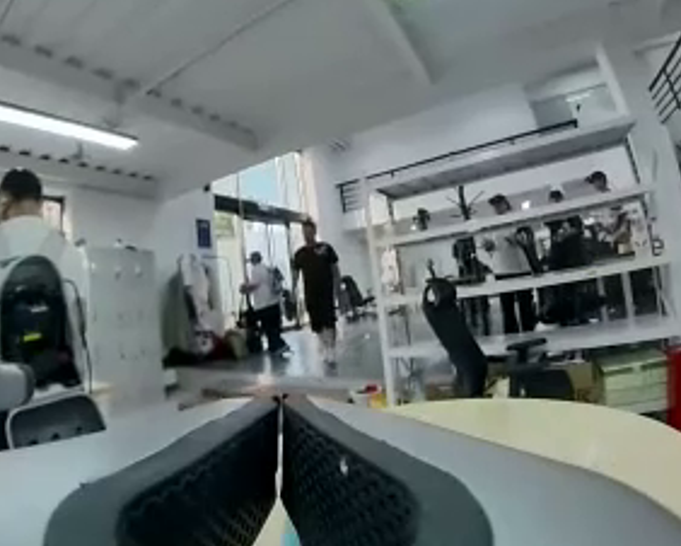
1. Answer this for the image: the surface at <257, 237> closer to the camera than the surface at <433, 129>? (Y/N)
Y
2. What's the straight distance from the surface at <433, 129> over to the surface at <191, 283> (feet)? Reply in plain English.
The surface at <433, 129> and the surface at <191, 283> are 19.2 feet apart.
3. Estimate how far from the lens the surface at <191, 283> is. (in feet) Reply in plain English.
The range from the camera to the surface at <191, 283> is 15.5 feet.
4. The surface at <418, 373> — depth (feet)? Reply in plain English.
In camera coordinates, the surface at <418, 373> has a depth of 9.1 feet.
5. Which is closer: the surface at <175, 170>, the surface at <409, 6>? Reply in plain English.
Between the surface at <175, 170> and the surface at <409, 6>, the one that comes first in depth is the surface at <409, 6>.
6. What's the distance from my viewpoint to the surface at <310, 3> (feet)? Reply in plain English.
As far as I can tell, the surface at <310, 3> is 6.3 feet from the camera.
